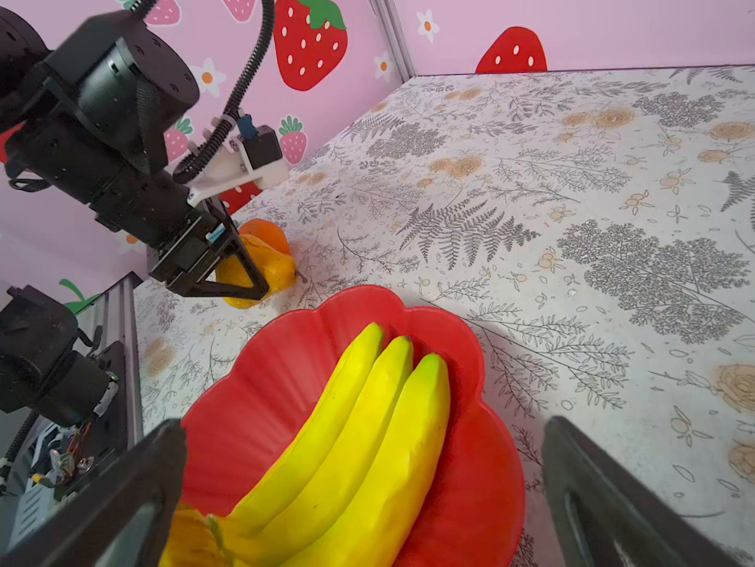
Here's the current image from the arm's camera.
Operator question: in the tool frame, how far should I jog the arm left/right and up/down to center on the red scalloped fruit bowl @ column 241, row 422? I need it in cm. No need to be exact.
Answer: 10 cm to the left, then 17 cm down
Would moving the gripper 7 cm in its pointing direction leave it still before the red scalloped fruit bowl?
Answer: yep
